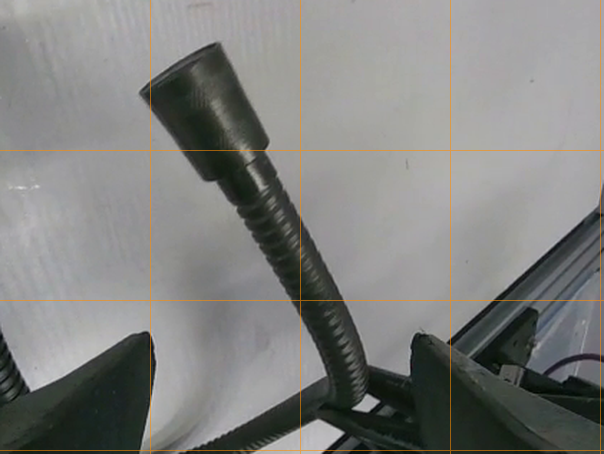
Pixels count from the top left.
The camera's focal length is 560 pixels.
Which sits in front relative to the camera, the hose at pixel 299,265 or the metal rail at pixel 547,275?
The hose
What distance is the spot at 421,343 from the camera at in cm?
13.5 centimeters
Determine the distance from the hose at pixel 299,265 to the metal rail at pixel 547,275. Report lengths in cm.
50.7 centimeters
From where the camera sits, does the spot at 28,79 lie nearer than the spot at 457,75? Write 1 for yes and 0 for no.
1
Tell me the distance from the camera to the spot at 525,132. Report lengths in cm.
43.8 centimeters
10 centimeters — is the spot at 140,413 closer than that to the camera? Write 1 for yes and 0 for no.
0
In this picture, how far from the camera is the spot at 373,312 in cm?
34.7 centimeters
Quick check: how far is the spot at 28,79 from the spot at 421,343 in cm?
13.5 centimeters
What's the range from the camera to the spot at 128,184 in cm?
20.1 centimeters
